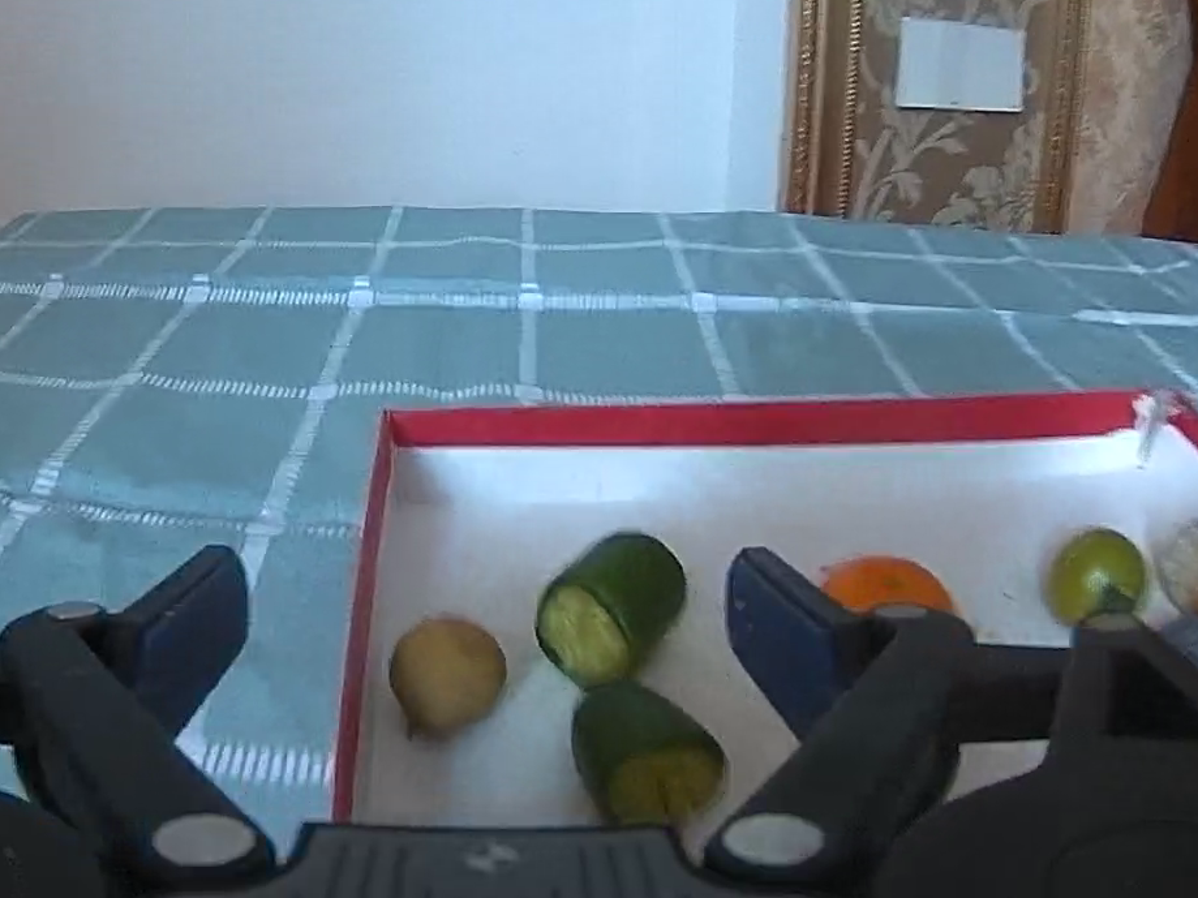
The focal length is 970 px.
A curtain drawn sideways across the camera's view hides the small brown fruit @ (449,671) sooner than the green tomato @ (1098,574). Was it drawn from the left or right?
Left.
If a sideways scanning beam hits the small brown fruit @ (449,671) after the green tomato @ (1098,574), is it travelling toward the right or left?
Left.
